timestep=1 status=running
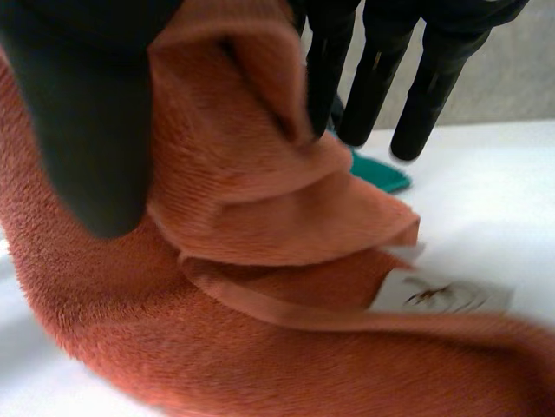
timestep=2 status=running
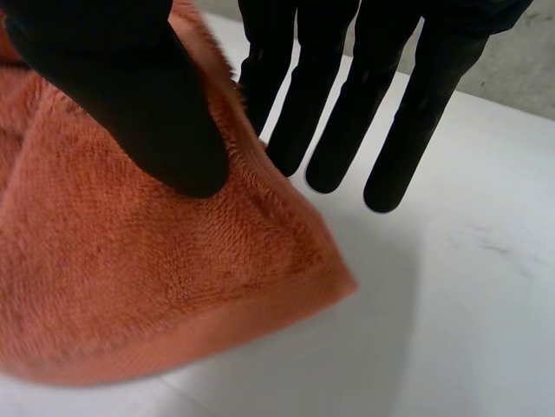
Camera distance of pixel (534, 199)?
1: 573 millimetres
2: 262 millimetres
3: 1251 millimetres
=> 2
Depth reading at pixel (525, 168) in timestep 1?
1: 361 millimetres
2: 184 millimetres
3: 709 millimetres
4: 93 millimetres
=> 1
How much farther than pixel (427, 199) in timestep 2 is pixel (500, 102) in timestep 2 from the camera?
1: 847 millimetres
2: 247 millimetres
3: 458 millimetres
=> 2
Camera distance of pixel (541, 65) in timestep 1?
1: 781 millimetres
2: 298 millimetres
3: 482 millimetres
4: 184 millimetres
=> 3
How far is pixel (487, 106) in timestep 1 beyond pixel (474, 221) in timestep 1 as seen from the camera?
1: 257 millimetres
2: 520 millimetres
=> 1
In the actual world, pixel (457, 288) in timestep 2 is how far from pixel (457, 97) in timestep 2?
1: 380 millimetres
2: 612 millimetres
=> 1
